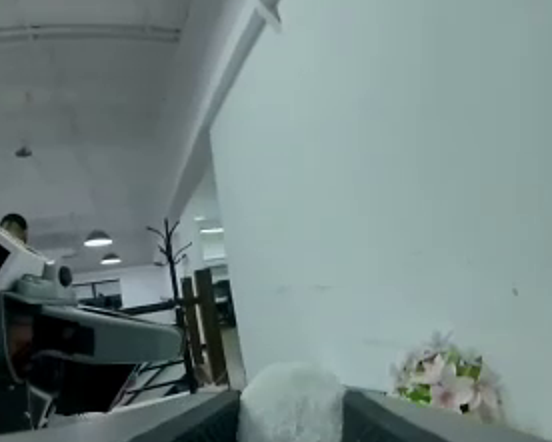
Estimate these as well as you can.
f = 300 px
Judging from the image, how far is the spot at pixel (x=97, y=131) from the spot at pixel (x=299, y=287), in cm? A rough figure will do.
425 cm
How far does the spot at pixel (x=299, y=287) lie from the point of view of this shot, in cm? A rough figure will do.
106 cm
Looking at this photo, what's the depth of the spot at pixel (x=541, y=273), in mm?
367 mm
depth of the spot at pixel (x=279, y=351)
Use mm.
1248 mm
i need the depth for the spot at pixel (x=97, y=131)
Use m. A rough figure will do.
3.98 m
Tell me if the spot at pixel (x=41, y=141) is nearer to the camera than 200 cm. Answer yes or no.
no
